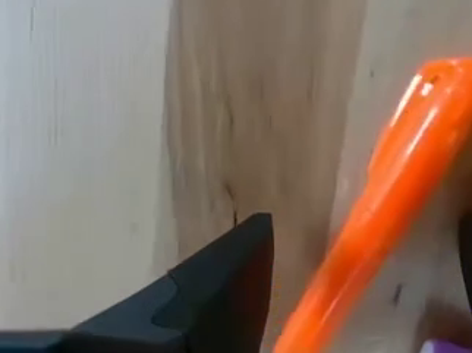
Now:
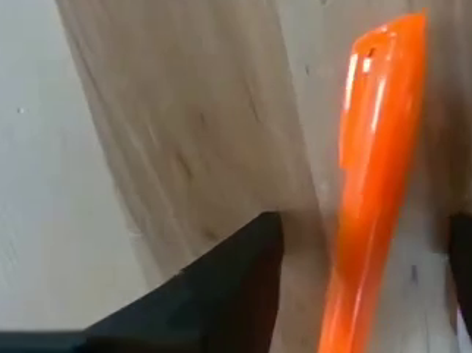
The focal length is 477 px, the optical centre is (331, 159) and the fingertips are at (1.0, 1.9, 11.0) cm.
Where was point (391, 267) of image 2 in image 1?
[378, 281]
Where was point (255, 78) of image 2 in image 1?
[322, 70]
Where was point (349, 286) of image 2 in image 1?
[329, 290]
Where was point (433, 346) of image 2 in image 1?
out of view
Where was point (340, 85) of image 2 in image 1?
[393, 100]
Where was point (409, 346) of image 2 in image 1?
out of view
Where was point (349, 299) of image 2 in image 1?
[325, 302]
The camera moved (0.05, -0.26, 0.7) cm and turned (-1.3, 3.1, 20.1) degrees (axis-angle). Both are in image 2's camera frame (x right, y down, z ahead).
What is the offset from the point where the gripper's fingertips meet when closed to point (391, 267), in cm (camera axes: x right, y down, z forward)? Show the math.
Match in image 1: (378, 281)
Lens distortion: small
Corrected for the turn = (378, 281) rotated by (1.3, -3.1, -20.1) degrees = (389, 250)
Parallax in y = 250 - 267 = -17 px
Pixels from centre = 250 - 159 = 91 px
Depth = (focal length * move down - pixels from centre * move ahead) / parallax = (477 * (-0.26) - 91 * 0.7) / (-17) = (-124.02 - 63.7) / (-17) = -187.72 / (-17) = 11.0 cm
Right of the camera = (x - centre x) * depth / focal length = (391 - 331) * 11.0 / 477 = 1.4 cm
Down from the camera = (y - centre y) * depth / focal length = (267 - 159) * 11.0 / 477 = 2.5 cm
Offset = (right, down, depth) - fingertips = (1.4, 2.5, 11.0) - (1.0, 1.9, 11.0) = (0.4, 0.6, 0.0) cm
Would the fingertips close on that exact spot? yes
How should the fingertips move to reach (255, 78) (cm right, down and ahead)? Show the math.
Match in image 1: (322, 70)
Lens distortion: small
Corrected for the turn = (322, 70) rotated by (1.3, -3.1, -20.1) degrees = (264, 72)
Parallax in x = 264 - 255 = 9 px, too small to triangulate
Estimated depth ~ 9.0 cm
Right of the camera = (x - centre x) * depth / focal length = (255 - 331) * 9.0 / 477 = -1.4 cm
Down from the camera = (y - centre y) * depth / focal length = (78 - 159) * 9.0 / 477 = -1.5 cm
Offset = (right, down, depth) - fingertips = (-1.4, -1.5, 9.0) - (1.0, 1.9, 11.0) = (-2.4, -3.4, -2.0) cm
Would the fingertips close on that exact spot? no
